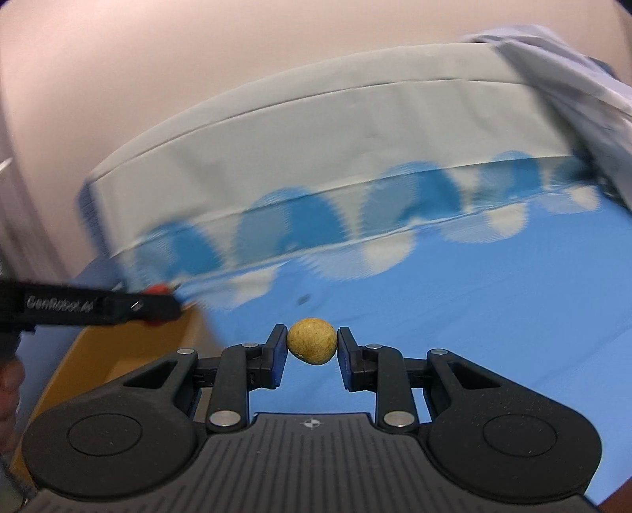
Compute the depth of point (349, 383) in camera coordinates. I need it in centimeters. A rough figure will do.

around 10 cm

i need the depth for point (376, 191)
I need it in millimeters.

around 653 mm

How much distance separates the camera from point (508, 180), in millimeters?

around 633 mm

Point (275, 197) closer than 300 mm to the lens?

no

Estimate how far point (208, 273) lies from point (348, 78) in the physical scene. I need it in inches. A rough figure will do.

around 23 in

